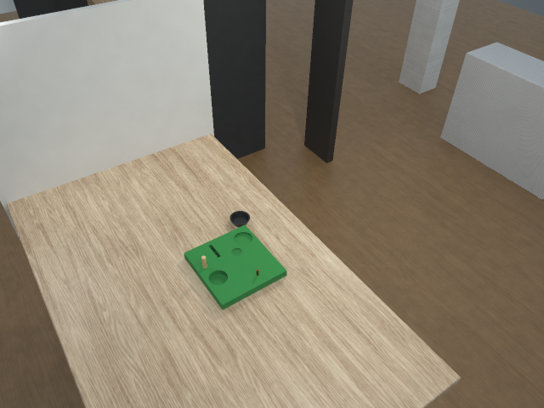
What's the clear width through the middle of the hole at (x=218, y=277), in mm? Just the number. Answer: 46
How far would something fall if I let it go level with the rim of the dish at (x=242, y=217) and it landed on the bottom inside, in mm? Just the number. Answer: 13
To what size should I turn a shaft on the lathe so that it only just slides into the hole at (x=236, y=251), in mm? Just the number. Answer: 26
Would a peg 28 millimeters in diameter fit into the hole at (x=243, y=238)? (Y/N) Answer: Y
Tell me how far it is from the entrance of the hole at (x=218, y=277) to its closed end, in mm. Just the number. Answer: 14
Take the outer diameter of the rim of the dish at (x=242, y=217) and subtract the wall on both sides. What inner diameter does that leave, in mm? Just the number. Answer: 48
